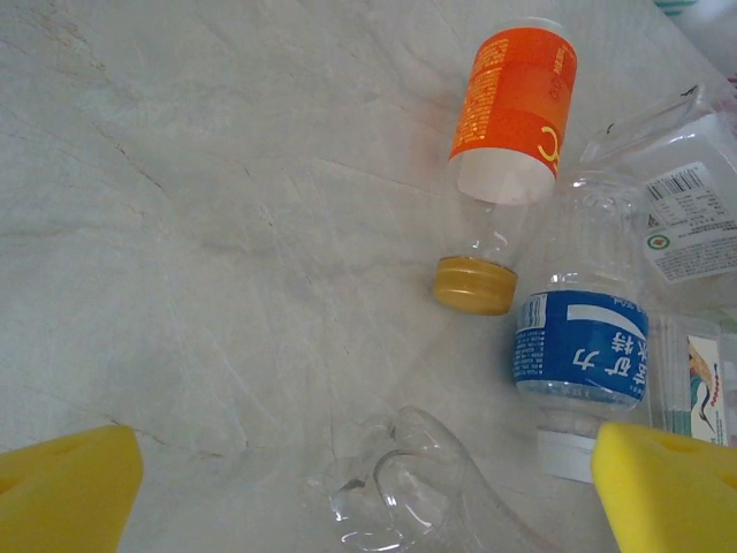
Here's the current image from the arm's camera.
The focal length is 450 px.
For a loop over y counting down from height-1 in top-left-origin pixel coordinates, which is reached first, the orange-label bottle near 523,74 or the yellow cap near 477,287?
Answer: the yellow cap
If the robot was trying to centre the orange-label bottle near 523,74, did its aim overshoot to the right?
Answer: no
